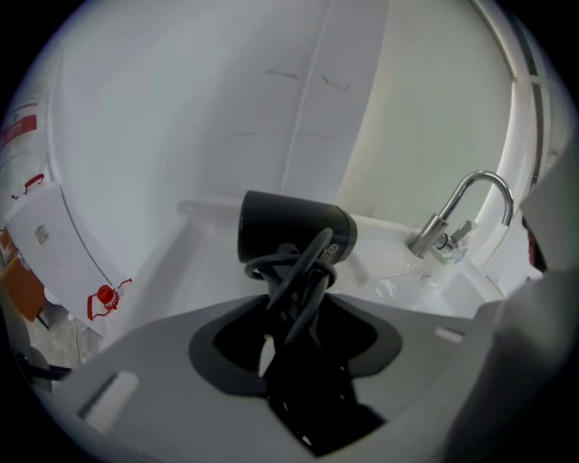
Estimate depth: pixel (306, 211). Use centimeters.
10.9 centimeters
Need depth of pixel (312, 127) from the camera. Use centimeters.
16.7 centimeters
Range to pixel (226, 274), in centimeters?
16.5 centimeters
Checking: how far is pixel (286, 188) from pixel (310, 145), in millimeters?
78 millimeters
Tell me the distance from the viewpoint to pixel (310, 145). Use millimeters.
182 millimeters
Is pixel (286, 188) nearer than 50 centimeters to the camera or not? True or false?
True
